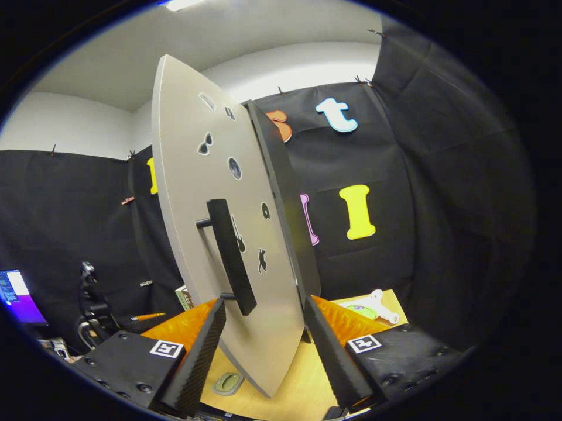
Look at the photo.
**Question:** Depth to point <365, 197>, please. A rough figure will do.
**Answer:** approximately 23 cm

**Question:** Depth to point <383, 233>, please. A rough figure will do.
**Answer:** approximately 22 cm

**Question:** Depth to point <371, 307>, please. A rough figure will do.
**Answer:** approximately 14 cm

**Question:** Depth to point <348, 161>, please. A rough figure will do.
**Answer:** approximately 23 cm

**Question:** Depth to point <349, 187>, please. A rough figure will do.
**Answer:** approximately 23 cm

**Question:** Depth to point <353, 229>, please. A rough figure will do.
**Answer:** approximately 23 cm

